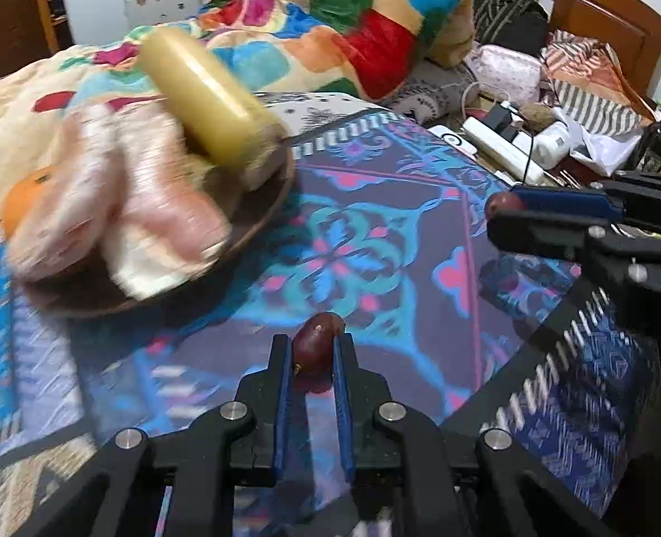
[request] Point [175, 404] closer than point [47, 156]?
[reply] Yes.
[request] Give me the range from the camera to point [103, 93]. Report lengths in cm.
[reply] 31.7cm.
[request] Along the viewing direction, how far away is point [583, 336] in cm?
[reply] 14.0cm.
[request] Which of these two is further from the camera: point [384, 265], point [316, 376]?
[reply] Point [384, 265].
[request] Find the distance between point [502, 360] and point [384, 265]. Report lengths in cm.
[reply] 7.3cm.
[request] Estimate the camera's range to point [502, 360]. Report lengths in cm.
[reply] 13.5cm.
